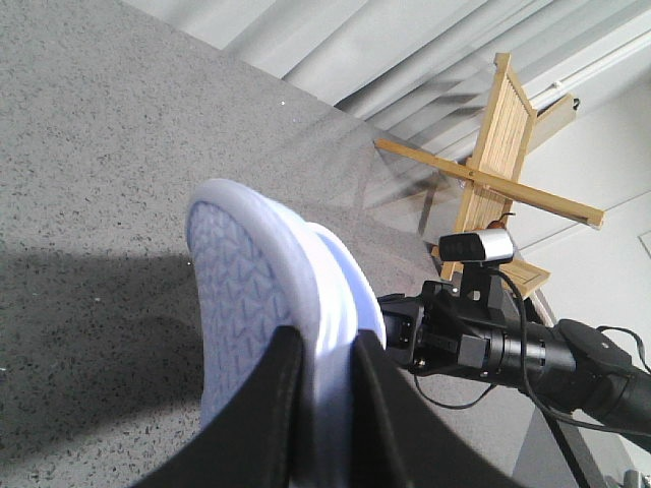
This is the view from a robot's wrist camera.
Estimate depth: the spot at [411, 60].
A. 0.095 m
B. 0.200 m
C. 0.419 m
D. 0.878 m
D. 0.878 m
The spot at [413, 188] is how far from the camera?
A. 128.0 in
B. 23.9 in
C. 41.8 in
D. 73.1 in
C. 41.8 in
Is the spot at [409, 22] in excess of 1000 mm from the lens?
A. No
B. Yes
A. No
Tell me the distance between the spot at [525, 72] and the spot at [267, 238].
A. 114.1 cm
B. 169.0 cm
A. 114.1 cm
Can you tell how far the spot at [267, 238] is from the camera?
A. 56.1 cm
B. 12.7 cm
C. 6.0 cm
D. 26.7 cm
B. 12.7 cm
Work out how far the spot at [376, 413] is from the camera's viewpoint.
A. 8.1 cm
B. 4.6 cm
A. 8.1 cm
